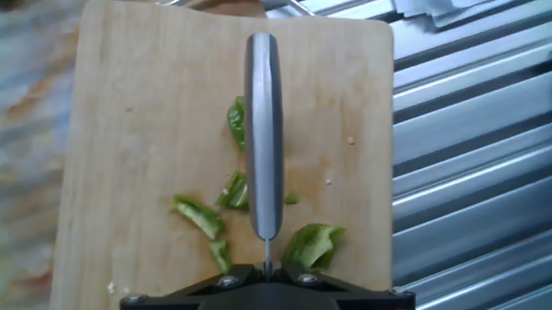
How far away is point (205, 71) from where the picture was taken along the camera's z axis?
30.9 centimetres

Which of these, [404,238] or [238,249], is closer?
[238,249]

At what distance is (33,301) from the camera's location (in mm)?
299

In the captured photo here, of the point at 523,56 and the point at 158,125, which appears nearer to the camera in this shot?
the point at 158,125

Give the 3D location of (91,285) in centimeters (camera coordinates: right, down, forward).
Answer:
(-12.7, 9.0, 28.8)

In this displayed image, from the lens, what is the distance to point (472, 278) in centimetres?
32.1

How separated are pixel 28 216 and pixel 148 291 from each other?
10.5 cm

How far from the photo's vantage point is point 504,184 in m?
0.332

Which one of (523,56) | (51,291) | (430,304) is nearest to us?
(51,291)

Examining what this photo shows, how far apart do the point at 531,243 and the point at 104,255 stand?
12.68 inches

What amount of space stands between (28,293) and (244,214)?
0.166 meters

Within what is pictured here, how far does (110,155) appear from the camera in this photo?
0.975 ft

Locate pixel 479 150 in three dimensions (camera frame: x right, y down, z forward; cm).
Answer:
(16.3, -0.3, 33.4)

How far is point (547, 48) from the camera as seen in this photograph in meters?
0.349

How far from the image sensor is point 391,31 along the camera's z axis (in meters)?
0.321

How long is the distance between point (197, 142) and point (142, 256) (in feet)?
0.290

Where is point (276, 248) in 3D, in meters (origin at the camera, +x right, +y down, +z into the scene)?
(0.000, 0.066, 0.296)

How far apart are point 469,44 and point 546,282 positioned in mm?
199

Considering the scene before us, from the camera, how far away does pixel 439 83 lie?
1.111ft

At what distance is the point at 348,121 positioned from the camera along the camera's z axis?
1.016ft

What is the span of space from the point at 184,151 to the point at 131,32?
98 mm

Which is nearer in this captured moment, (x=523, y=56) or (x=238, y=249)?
(x=238, y=249)

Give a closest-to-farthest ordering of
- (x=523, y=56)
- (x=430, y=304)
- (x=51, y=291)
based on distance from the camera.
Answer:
(x=51, y=291) < (x=430, y=304) < (x=523, y=56)
